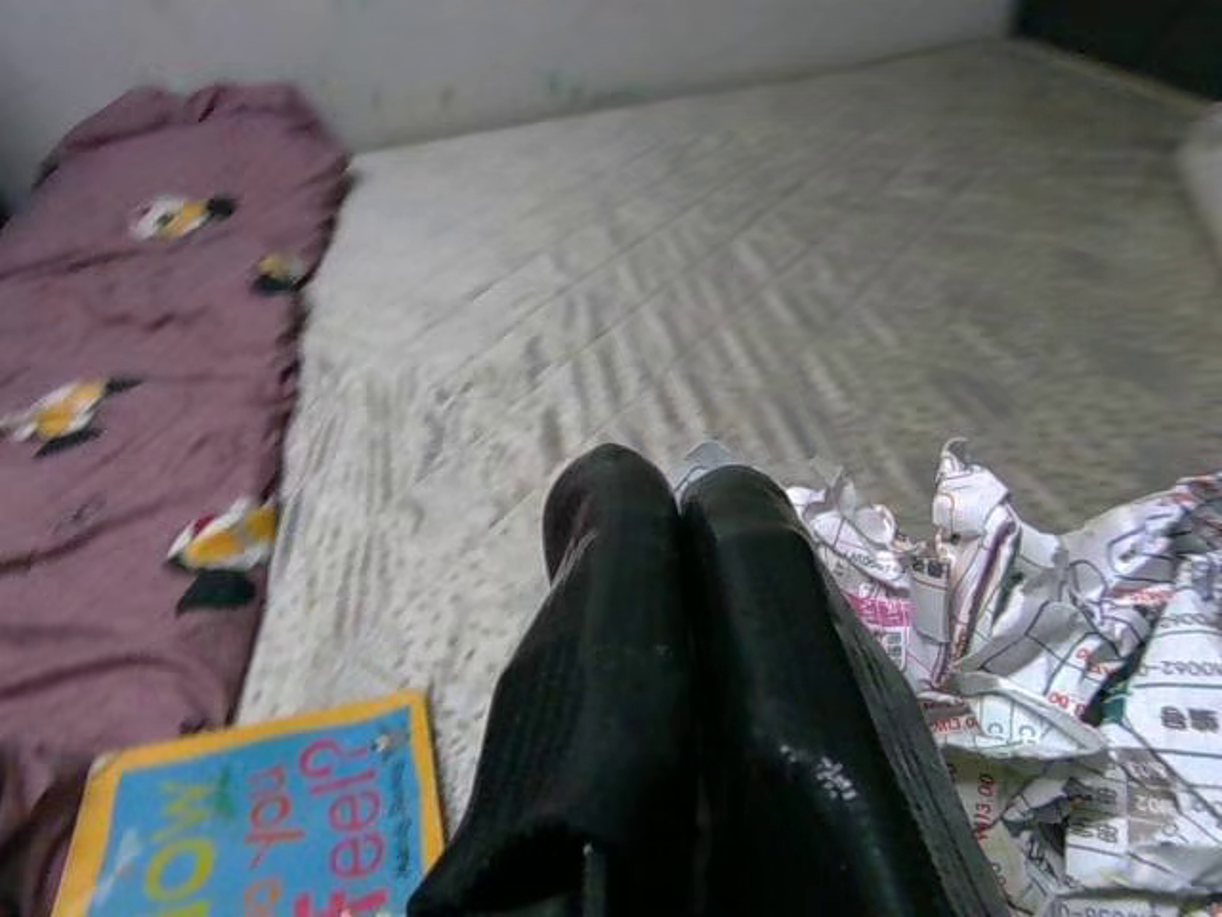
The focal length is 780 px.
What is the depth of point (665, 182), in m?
1.063
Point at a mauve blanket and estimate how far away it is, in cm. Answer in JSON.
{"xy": [138, 304], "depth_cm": 88.6}
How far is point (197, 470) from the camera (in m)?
0.646
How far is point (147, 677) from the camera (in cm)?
48.4
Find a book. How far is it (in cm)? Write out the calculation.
Pixel: (298, 816)
Endpoints: (83, 804), (438, 804)
Apparent size = 438 - 83 = 355 px
Real size ≈ 18.7 cm
Distance from the camera = focal length · real size / apparent size = 780 · 18.7 / 355 = 41.1 cm
